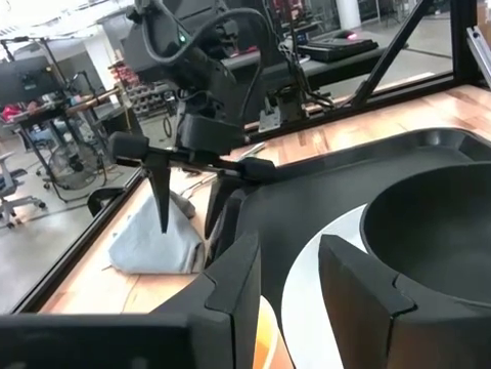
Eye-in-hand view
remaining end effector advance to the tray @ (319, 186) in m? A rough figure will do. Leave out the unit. 0.36
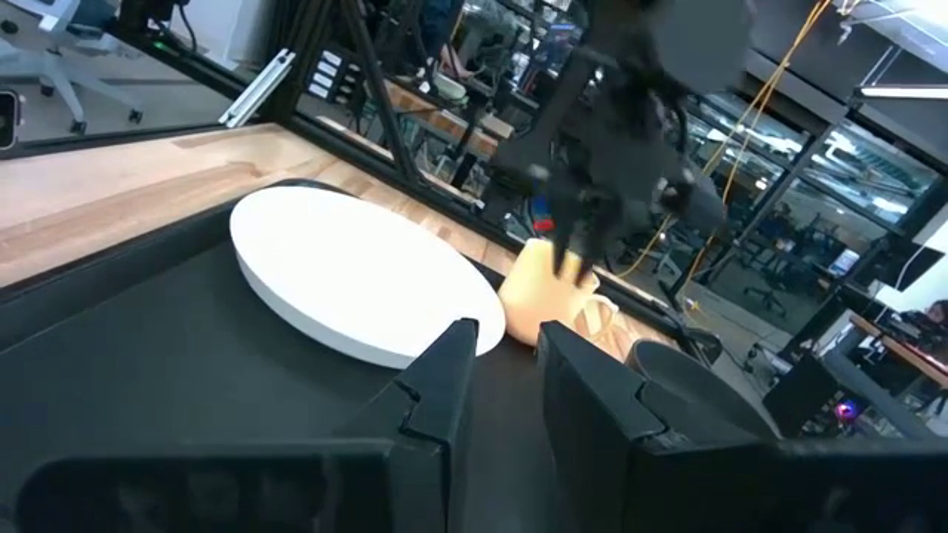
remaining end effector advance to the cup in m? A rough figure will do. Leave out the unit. 0.35
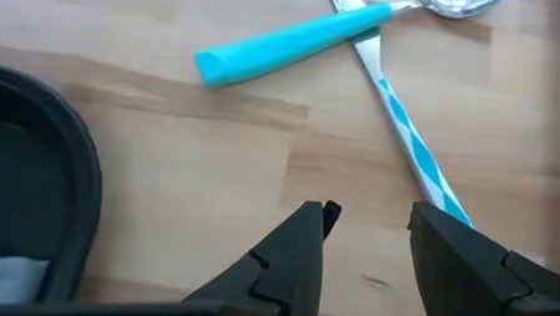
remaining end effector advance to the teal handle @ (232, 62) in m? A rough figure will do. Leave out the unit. 0.11
